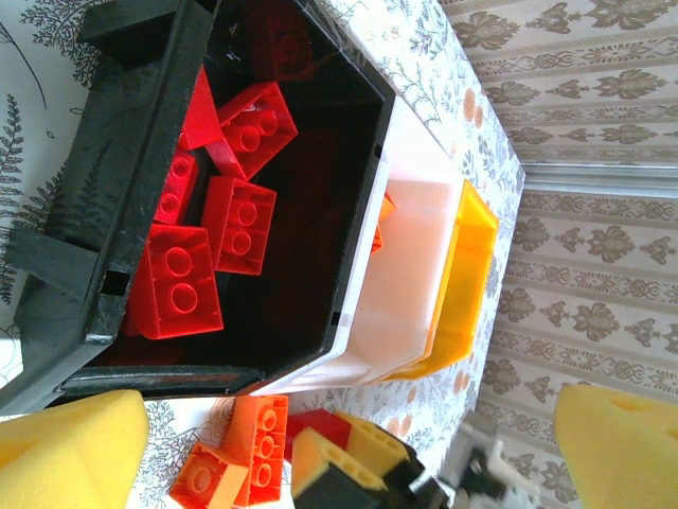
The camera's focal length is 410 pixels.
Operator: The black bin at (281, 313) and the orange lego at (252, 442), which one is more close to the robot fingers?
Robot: The black bin
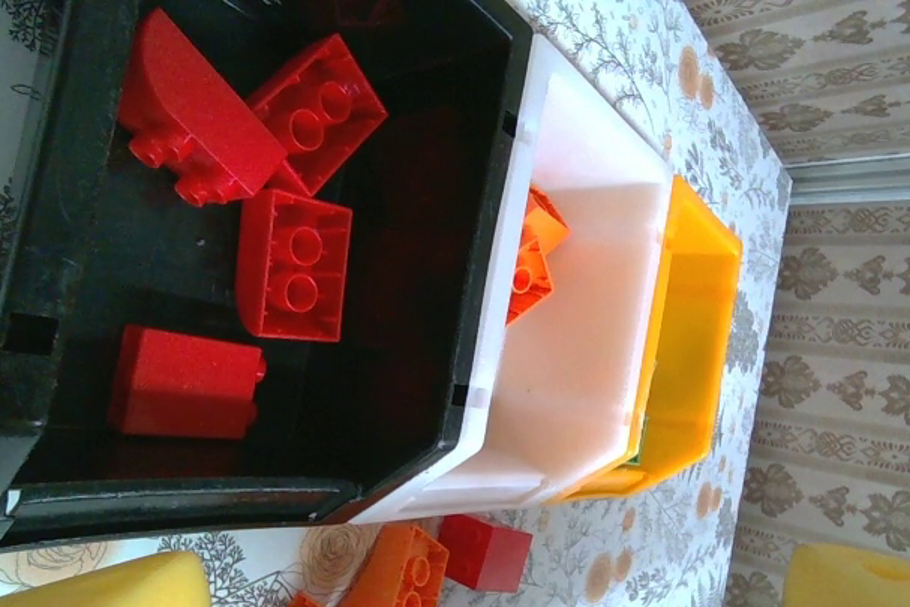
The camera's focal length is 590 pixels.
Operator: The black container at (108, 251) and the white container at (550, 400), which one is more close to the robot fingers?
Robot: The black container
